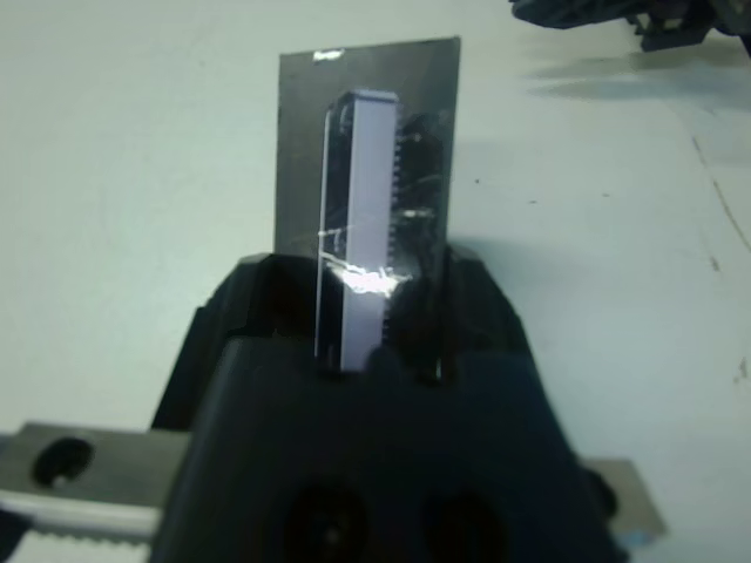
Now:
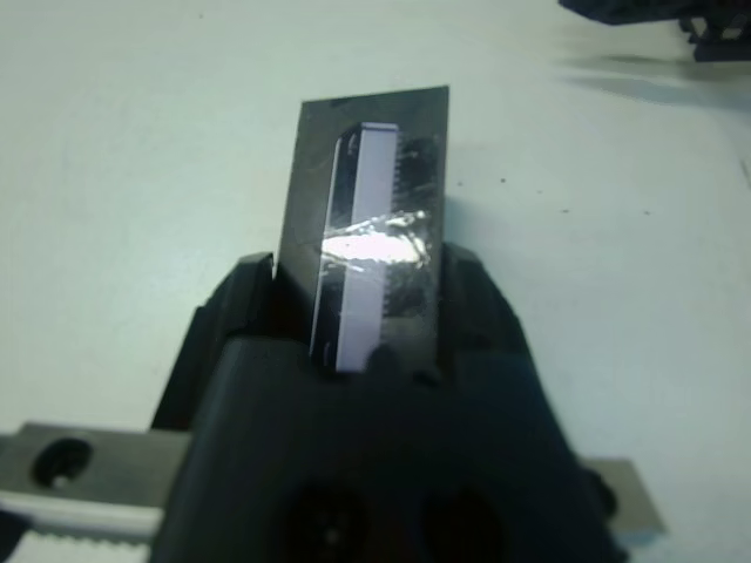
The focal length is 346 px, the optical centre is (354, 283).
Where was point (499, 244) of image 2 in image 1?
[476, 235]
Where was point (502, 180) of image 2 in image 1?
[476, 180]
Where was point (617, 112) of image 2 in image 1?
[575, 109]
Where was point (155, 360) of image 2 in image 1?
hidden
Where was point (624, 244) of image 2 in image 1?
[585, 224]
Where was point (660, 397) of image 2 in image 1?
[622, 350]
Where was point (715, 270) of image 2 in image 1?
[669, 238]
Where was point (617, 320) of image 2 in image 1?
[582, 289]
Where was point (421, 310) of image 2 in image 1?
moved
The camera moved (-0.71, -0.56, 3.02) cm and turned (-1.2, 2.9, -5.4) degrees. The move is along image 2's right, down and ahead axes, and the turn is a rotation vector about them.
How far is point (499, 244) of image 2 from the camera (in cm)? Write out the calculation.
In image 1: (476, 235)
Lens distortion: small
With the camera's turn undone = (476, 235) rotated by (1.2, -2.9, 5.4) degrees = (461, 239)
Parallax in x = 461 − 499 = -38 px
Pixels from centre = 461 − 354 = 107 px
Depth = (focal length × move right − pixels from centre × move ahead) / parallax = (346 × (-0.71) − 107 × 3.02) / (-38) = (-245.66 − 323.14) / (-38) = -568.8 / (-38) = 15.0 cm
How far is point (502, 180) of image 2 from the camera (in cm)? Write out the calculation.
In image 1: (476, 180)
Lens distortion: small
With the camera's turn undone = (476, 180) rotated by (1.2, -2.9, 5.4) degrees = (467, 185)
Parallax in x = 467 − 502 = -35 px
Pixels from centre = 467 − 354 = 113 px
Depth = (focal length × move right − pixels from centre × move ahead) / parallax = (346 × (-0.71) − 113 × 3.02) / (-35) = (-245.66 − 341.26) / (-35) = -586.92 / (-35) = 16.8 cm
